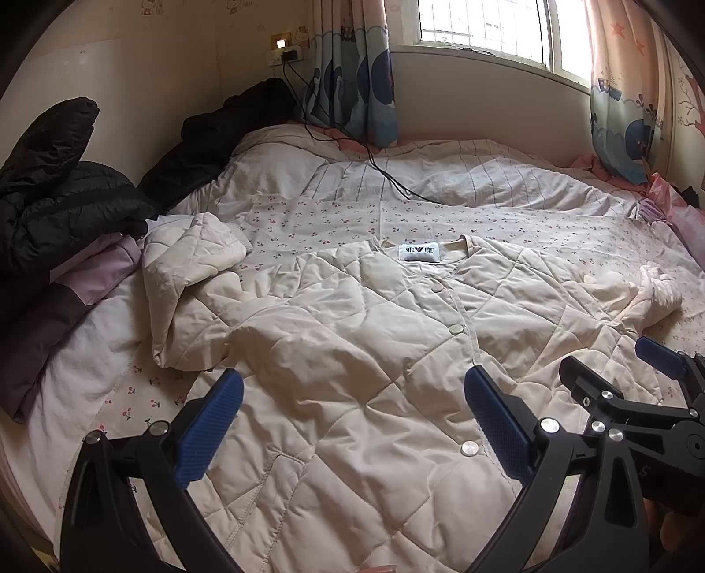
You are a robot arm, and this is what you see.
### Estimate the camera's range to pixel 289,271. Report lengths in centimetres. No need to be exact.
Its depth is about 39 centimetres.

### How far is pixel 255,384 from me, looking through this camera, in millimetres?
Roughly 237 millimetres from the viewpoint.

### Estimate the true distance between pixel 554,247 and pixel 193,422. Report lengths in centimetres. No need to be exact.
roughly 58 centimetres

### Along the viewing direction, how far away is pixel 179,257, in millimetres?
The camera is 295 millimetres from pixel 179,257.

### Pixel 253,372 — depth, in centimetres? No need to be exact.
Approximately 25 centimetres.

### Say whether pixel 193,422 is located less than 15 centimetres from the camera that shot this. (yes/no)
Yes.

